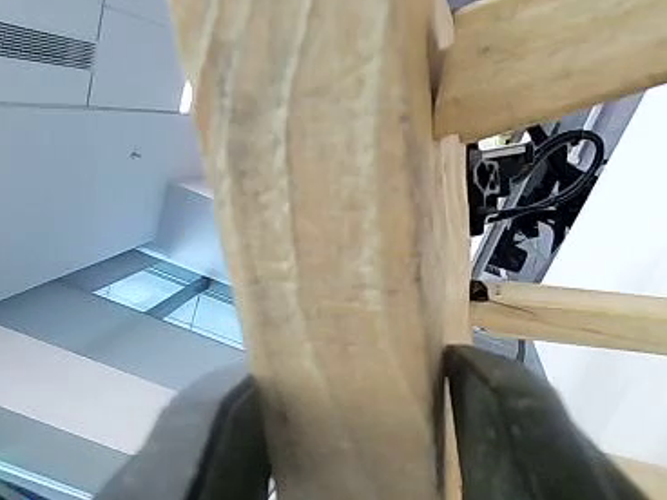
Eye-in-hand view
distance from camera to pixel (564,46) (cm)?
Depth: 8.6 centimeters.
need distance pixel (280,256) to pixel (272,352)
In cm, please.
Just about 1.5 centimeters.
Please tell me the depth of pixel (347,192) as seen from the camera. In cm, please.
That's 7.9 centimeters.
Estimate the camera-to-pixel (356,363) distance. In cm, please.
8.2 centimeters or so.
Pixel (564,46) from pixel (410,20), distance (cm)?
approx 2.7 centimeters
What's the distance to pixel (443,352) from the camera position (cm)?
That's 8.7 centimeters.
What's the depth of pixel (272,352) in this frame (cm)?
Around 8.4 centimeters.
